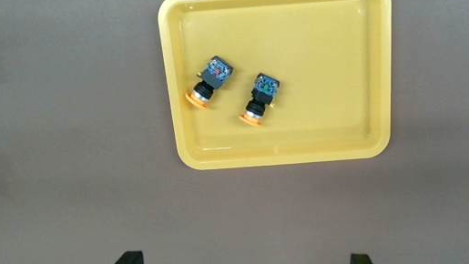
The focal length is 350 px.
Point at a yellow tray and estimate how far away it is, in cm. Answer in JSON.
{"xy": [318, 36], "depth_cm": 53.1}
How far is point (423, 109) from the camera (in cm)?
56.0
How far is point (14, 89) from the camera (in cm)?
55.4
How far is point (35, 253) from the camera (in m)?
0.63
